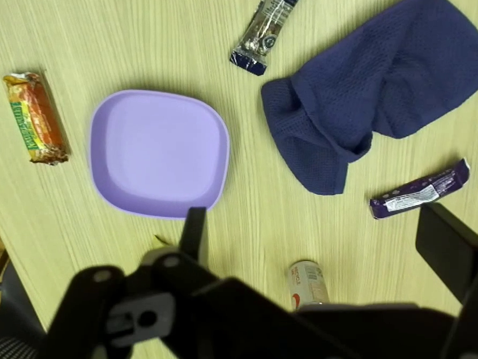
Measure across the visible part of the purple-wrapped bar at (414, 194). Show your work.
True size ≈ 14.6 cm
Opposite edges: (372, 213), (469, 170)
Size in pixels = √((469 − 372)² + (213 − 170)²) = 106 px
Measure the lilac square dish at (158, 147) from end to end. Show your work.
True size ≈ 18.7 cm
Opposite edges: (89, 147), (227, 162)
Size in pixels = √((227 − 89)² + (162 − 147)²) = 139 px
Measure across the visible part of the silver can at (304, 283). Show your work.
True size ≈ 5.4 cm
Opposite edges: (289, 287), (324, 279)
Size in pixels = √((324 − 289)² + (287 − 279)²) = 36 px
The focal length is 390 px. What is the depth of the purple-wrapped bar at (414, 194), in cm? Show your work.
Depth = focal length × true size ÷ size in pixels = 390 × 14.6 ÷ 106 = 53.7 cm
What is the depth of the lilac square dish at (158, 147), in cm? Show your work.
Depth = focal length × true size ÷ size in pixels = 390 × 18.7 ÷ 139 = 52.5 cm
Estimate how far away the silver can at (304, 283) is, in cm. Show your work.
Depth = focal length × true size ÷ size in pixels = 390 × 5.4 ÷ 36 = 58.5 cm
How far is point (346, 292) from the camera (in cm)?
67.2
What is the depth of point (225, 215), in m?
0.600
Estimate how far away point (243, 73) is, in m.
0.503
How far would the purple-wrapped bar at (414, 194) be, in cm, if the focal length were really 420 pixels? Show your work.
Depth = focal length × true size ÷ size in pixels = 420 × 14.6 ÷ 106 = 57.8 cm
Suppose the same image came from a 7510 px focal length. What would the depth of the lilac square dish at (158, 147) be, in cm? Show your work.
Depth = focal length × true size ÷ size in pixels = 7510 × 18.7 ÷ 139 = 1010.3 cm
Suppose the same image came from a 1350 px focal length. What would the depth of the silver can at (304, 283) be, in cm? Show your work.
Depth = focal length × true size ÷ size in pixels = 1350 × 5.4 ÷ 36 = 202.5 cm
